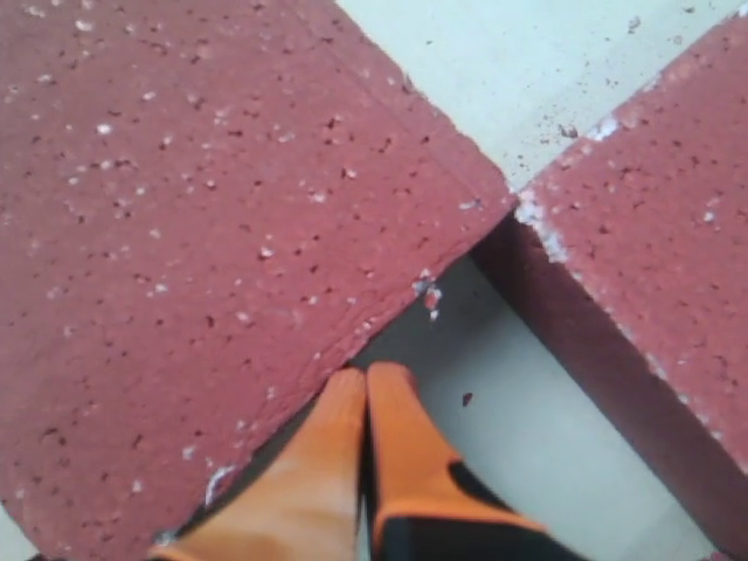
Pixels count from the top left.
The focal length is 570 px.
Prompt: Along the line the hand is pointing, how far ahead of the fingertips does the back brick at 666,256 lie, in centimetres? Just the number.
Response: 1.3

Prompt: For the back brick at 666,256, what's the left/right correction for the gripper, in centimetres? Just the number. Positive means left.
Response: -6.3

